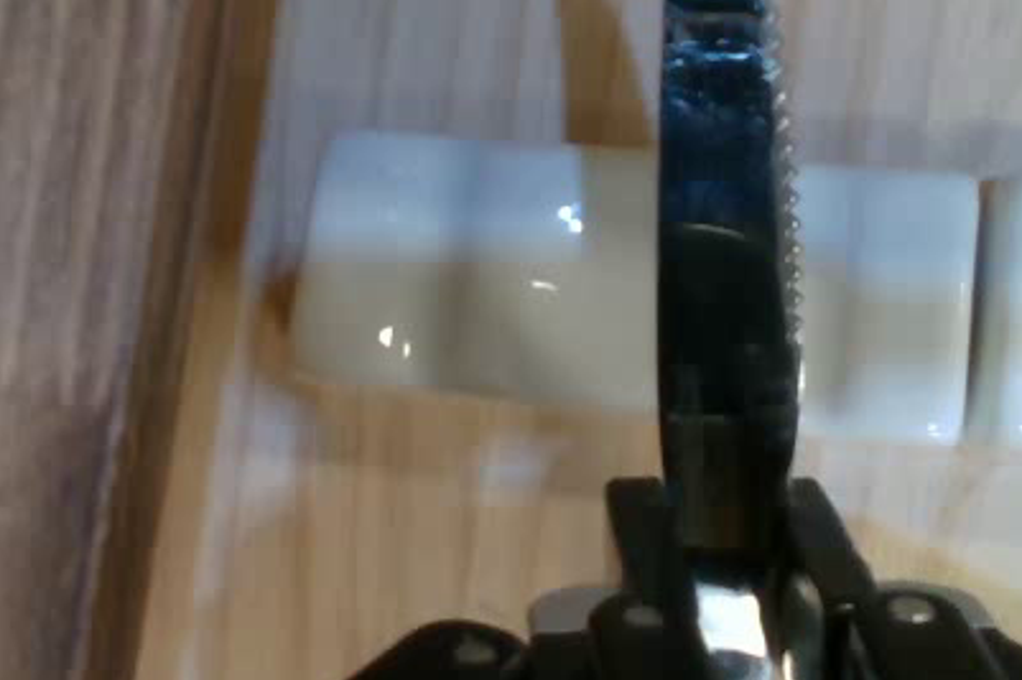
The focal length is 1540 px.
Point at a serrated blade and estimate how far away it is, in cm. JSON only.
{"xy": [730, 266], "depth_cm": 16.8}
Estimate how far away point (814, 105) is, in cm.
25.3
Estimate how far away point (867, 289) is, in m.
0.233
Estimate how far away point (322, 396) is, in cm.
26.6
